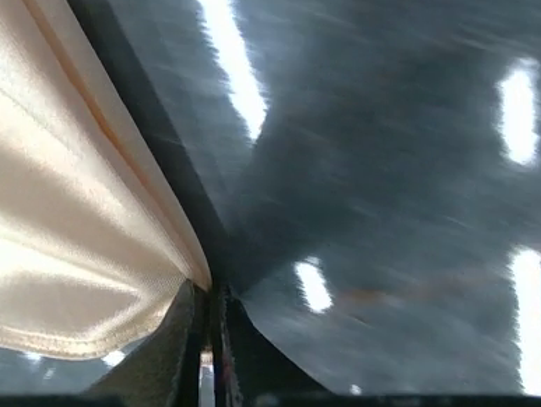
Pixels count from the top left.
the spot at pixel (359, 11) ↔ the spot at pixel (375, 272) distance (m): 0.062
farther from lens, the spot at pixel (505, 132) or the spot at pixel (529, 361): spot at pixel (529, 361)
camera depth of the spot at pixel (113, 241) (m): 0.144
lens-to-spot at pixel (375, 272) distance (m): 0.134
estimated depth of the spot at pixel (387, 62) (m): 0.102
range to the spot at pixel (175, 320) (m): 0.111
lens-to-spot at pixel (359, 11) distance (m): 0.098
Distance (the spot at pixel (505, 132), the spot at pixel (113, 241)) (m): 0.097
